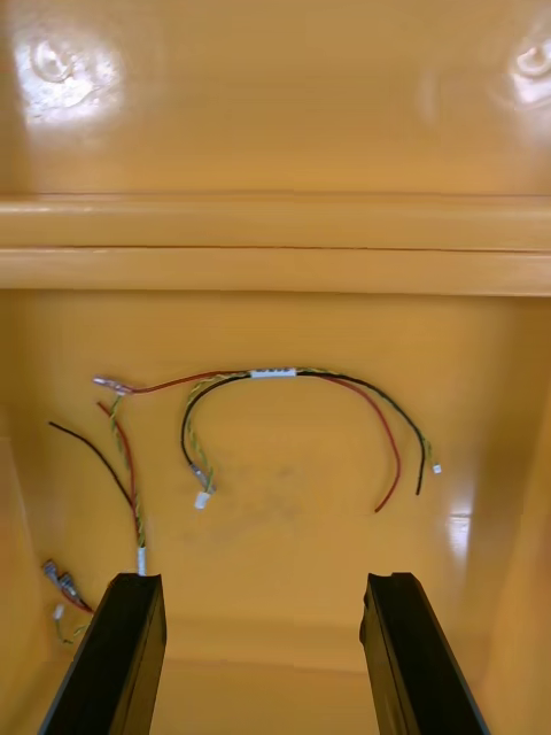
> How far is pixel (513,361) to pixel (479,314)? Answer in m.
0.03
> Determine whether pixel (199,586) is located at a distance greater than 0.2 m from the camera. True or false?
True
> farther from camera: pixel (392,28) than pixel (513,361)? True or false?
False
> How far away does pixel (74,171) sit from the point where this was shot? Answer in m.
0.21
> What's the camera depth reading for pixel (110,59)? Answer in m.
0.20
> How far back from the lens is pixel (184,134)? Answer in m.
0.21
